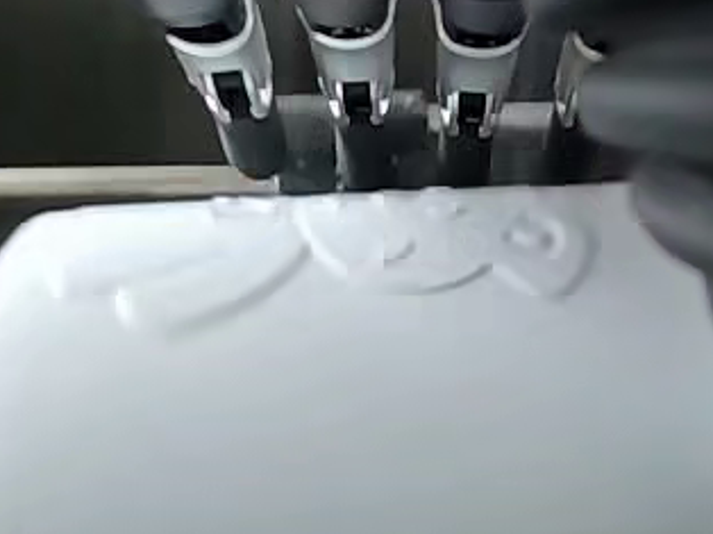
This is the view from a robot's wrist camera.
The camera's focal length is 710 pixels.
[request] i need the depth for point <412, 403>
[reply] From the viewpoint of this photo, point <412, 403> is 9.2 centimeters away.
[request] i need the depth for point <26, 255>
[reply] From the viewpoint of this photo, point <26, 255> is 11.3 centimeters away.
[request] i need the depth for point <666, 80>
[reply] From the viewpoint of this photo, point <666, 80> is 6.0 centimeters away.
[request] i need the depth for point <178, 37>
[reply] From the viewpoint of this photo, point <178, 37> is 12.5 centimeters away.
